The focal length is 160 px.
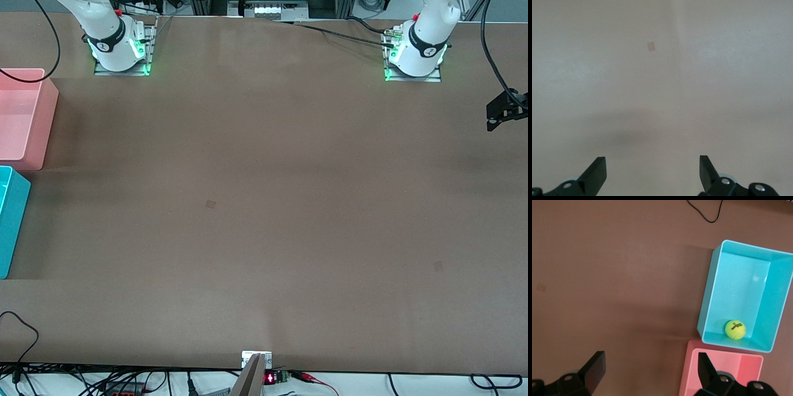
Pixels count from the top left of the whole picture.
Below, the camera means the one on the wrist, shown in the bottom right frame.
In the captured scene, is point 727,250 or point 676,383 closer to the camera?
point 727,250

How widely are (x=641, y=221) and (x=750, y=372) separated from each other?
2.140 ft

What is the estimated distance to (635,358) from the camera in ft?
1.944

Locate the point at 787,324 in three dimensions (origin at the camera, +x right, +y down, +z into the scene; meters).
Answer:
(0.485, 0.100, 0.611)

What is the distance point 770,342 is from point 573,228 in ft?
2.497

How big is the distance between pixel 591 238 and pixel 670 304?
14.00 inches

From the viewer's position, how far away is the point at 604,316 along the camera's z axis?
1.859 feet

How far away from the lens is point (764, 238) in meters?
0.568

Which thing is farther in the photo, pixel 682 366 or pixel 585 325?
pixel 682 366

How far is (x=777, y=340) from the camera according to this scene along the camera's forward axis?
24.25 inches

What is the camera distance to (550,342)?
56.7cm

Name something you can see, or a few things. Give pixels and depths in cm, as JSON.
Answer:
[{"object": "blue bin", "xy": [744, 278], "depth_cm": 57.9}]

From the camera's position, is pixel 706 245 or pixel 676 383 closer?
pixel 706 245

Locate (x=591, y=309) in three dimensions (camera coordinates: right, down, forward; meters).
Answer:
(-0.257, 0.038, 0.561)

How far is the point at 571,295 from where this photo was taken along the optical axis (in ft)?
1.808

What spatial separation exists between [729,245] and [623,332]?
46.7 centimetres

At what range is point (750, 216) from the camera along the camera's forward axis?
21.89 inches

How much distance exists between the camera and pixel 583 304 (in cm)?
55.7
